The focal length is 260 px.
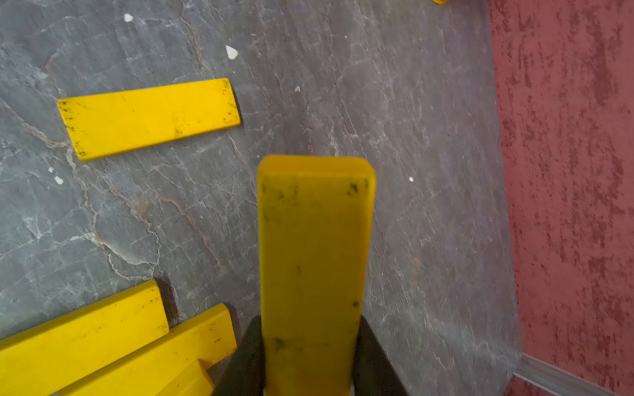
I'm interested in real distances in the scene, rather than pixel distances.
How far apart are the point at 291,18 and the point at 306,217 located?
20.8 cm

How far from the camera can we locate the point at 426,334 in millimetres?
370

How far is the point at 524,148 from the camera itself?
487 millimetres

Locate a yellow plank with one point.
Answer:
(314, 258)

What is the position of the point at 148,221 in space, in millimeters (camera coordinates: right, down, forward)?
(-107, 14, 163)

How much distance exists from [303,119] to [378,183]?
4.51 inches

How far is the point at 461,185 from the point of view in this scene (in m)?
0.414

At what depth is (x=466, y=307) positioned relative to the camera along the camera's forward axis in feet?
1.434

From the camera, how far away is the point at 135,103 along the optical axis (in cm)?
14.1

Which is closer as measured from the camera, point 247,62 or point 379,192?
point 247,62

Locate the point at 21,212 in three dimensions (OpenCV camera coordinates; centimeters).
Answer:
(-15.0, 0.7, 12.7)

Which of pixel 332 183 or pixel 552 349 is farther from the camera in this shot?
pixel 552 349

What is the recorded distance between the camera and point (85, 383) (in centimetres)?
14.2

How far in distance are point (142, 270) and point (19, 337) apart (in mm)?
57

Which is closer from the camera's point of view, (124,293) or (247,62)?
(124,293)

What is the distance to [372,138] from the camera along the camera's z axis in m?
0.289

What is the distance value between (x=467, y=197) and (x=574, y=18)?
0.925 ft

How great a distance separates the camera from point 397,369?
33.2cm
